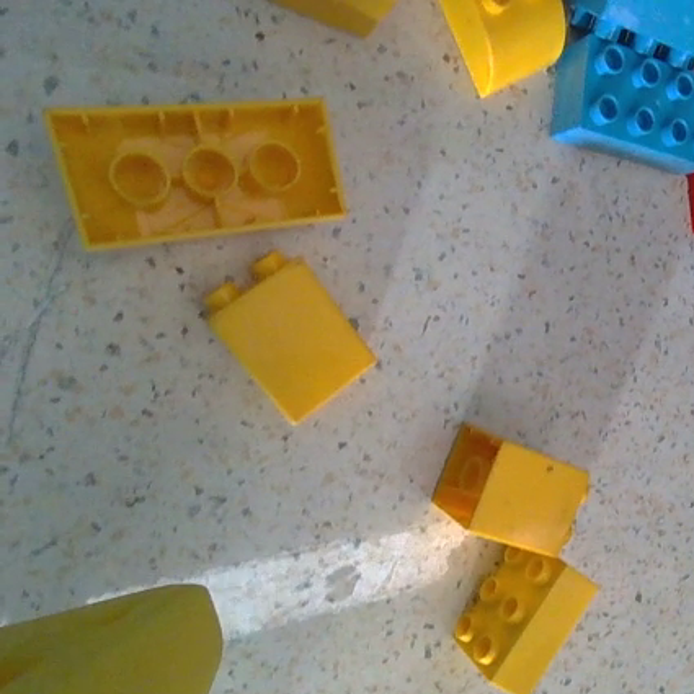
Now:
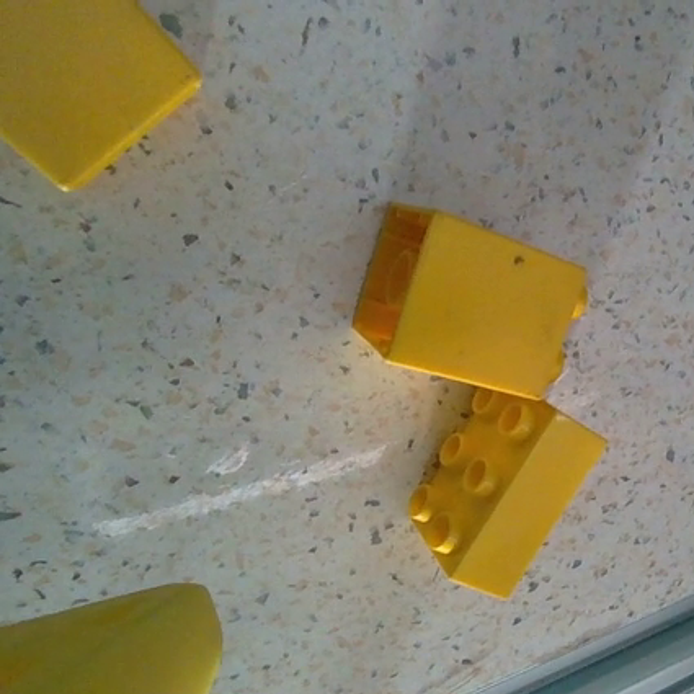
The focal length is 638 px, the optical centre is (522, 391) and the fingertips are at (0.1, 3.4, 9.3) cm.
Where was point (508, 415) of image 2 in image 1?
[533, 566]
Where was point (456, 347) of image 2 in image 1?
[509, 524]
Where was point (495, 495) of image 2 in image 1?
[523, 623]
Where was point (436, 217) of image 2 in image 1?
[504, 444]
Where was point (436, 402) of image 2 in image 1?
[478, 554]
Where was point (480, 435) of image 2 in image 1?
[511, 579]
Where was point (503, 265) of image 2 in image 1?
[540, 472]
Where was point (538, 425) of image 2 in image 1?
[553, 574]
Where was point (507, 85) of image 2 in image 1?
[539, 349]
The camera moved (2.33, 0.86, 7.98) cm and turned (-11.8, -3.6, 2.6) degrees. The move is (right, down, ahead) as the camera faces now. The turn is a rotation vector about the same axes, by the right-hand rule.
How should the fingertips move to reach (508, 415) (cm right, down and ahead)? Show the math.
Same point in image 1: (533, 566)
Lens distortion: small
Without the rotation = (533, 566) rotated by (11.8, 3.6, -2.6) degrees = (577, 429)
Parallax in x = 577 - 508 = 69 px
Pixels from centre = 577 - 522 = 55 px
Depth = (focal length · move right - pixels from centre · move ahead) / parallax = (638 · 2.33 - 55 · 7.98) / 69 = (1486.54 - 438.9) / 69 = 1047.64 / 69 = 15.2 cm
Right of the camera = (x - centre x) · depth / focal length = (508 - 522) · 15.2 / 638 = -0.3 cm
Down from the camera = (y - centre y) · depth / focal length = (415 - 391) · 15.2 / 638 = 0.6 cm
Offset = (right, down, depth) - fingertips = (-0.3, 0.6, 15.2) - (0.1, 3.4, 9.3) = (-0.4, -2.8, 5.9) cm
If I closed now, would that point be between the fingertips? no
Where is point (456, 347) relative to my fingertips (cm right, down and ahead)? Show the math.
Same point in image 1: (509, 524)
Lens distortion: small
Without the rotation = (509, 524) rotated by (11.8, 3.6, -2.6) degrees = (552, 390)
Parallax in x = 552 - 456 = 96 px
Pixels from centre = 552 - 522 = 30 px
Depth = (focal length · move right - pixels from centre · move ahead) / parallax = (638 · 2.33 - 30 · 7.98) / 96 = (1486.54 - 239.4) / 96 = 1247.14 / 96 = 13.0 cm
Right of the camera = (x - centre x) · depth / focal length = (456 - 522) · 13.0 / 638 = -1.3 cm
Down from the camera = (y - centre y) · depth / focal length = (347 - 391) · 13.0 / 638 = -0.9 cm
Offset = (right, down, depth) - fingertips = (-1.3, -0.9, 13.0) - (0.1, 3.4, 9.3) = (-1.4, -4.3, 3.7) cm
If I closed now, would that point be between the fingertips? no
